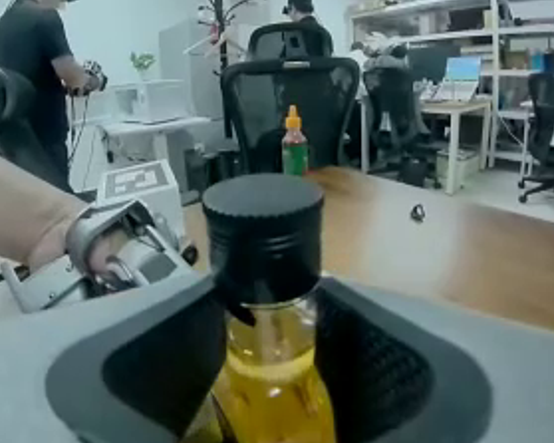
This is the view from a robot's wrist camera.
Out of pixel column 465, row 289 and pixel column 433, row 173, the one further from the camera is pixel column 433, row 173.
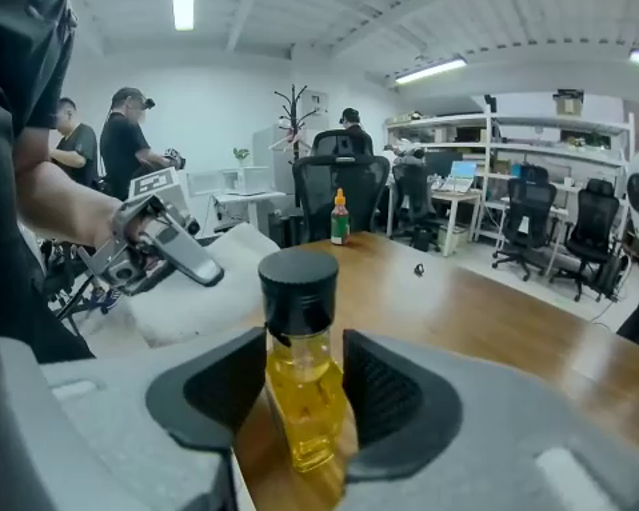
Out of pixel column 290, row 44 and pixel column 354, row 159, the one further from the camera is pixel column 290, row 44.
